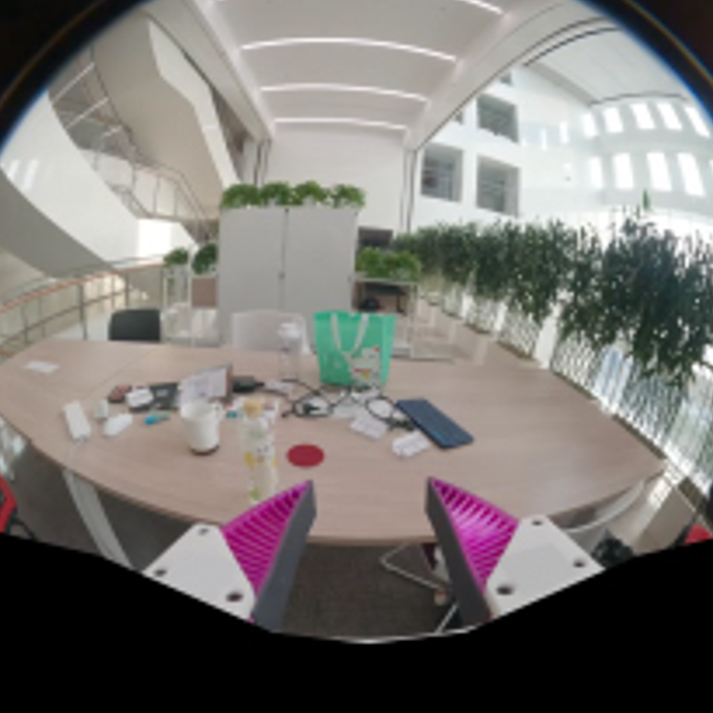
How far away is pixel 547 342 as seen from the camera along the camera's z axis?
265.0 cm

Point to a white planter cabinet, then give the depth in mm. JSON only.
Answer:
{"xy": [286, 259], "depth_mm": 3135}

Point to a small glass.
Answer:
(262,426)

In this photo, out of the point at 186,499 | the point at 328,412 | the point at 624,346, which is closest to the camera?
the point at 186,499

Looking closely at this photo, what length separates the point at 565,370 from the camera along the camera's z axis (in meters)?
2.23

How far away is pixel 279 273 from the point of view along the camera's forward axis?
3.17 m

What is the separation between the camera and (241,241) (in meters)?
3.04

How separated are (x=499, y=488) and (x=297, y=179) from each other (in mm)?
8206

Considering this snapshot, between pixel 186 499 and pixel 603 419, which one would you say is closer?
pixel 186 499

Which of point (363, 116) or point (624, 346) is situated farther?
point (363, 116)

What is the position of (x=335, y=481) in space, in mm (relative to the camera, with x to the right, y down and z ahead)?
(-45, 258, 592)

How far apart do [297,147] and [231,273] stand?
5853mm

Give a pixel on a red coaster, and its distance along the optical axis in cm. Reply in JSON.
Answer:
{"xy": [307, 450], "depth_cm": 69.2}

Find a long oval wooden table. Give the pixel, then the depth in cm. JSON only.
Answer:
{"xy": [502, 405], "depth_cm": 98.9}

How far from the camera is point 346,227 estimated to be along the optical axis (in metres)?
3.07

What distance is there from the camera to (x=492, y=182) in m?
6.14

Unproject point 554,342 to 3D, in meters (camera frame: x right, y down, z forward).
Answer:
(1.822, -0.145, 2.378)

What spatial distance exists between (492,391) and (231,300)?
298.0cm

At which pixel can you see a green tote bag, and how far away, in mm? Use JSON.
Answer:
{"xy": [356, 346], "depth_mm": 1004}

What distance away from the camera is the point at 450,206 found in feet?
21.96

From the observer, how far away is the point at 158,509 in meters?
0.44

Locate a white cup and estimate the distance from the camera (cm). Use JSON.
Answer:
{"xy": [206, 422], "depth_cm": 59.8}

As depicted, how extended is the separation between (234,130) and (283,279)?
6.69 m
